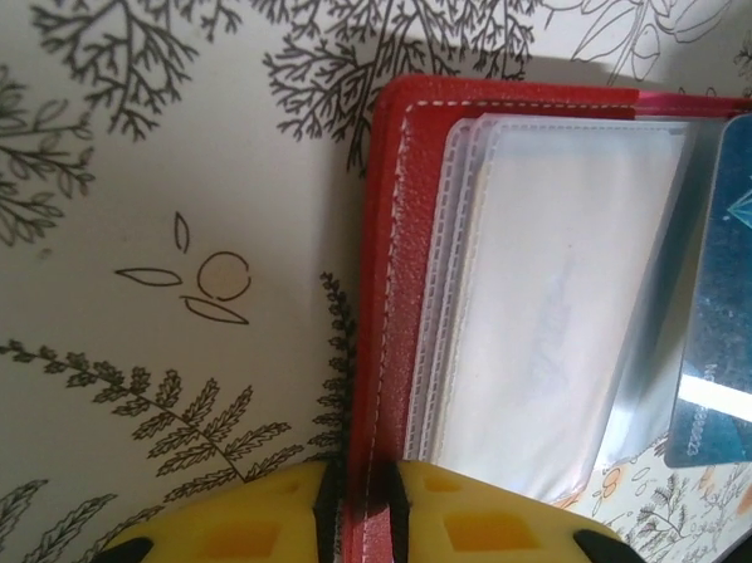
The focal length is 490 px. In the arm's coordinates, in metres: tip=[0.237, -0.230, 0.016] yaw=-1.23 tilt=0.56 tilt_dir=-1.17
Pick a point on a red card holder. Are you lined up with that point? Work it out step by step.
Red card holder: pixel (418, 109)
Spot straight below the gripper: (363, 481)
Offset right in the image ≈ 0.005 m
Offset up in the image ≈ 0.066 m
Image right, in the arm's axes = (cos(yaw), sin(yaw)) = (cos(-1.23), sin(-1.23)) = (0.334, -0.942)
Image up, in the arm's axes = (-sin(yaw), cos(yaw)) = (0.942, 0.334)
Move = offset right × image right + offset up × image up = 0.005 × (0.334, -0.942) + 0.066 × (0.942, 0.334) = (0.064, 0.017) m
Goal = tip + move = (0.237, -0.230) + (0.064, 0.017) = (0.301, -0.213) m
Length of the move = √(0.064² + 0.017²) = 0.066 m
Lined up (within 0.02 m)? 0.066 ≥ 0.02, so no
